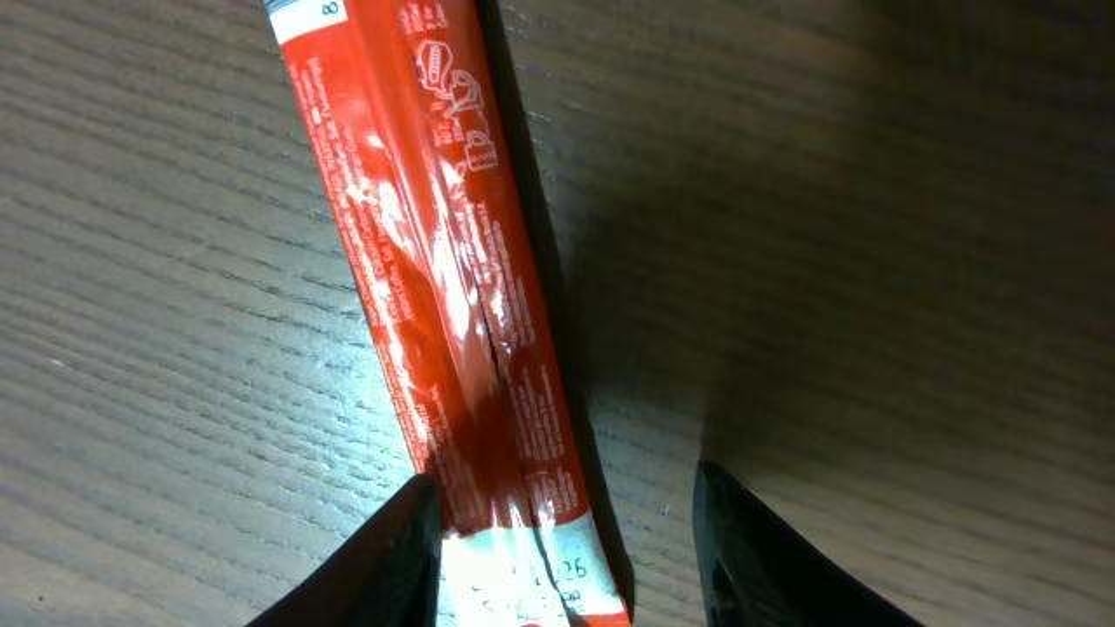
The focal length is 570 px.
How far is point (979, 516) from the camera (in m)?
0.10
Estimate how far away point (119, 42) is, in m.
0.09
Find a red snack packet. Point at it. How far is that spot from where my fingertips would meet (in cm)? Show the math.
Where the fingertips would meet: pixel (551, 518), depth ≈ 9.5 cm
Red snack packet: pixel (385, 54), depth ≈ 8.0 cm
Forward = object depth - fingertip depth = 8.0 - 9.5 = -1.5 cm
Right of the fingertips ≈ -2.3 cm
Down from the fingertips ≈ -7.1 cm
Total distance = √(forward² + right² + down²) = √((-1.5)² + (-2.3)² + (-7.1)²) = 7.6 cm
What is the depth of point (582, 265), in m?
0.09
